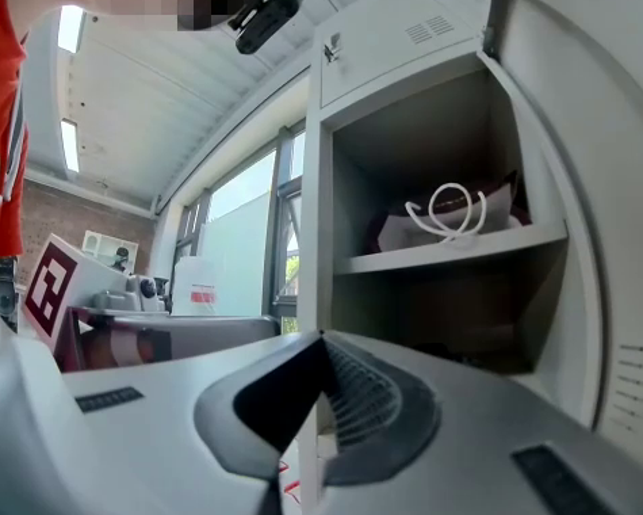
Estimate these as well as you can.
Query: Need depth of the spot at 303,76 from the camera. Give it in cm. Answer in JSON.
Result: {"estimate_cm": 114.0}
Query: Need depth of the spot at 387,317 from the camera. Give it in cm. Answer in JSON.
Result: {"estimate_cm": 45.5}
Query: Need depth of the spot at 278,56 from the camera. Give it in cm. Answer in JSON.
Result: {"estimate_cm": 116.9}
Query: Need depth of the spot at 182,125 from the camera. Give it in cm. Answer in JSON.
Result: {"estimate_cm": 175.5}
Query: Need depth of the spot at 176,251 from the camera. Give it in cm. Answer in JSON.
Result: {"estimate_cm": 289.2}
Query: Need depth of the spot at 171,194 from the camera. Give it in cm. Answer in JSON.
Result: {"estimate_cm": 282.7}
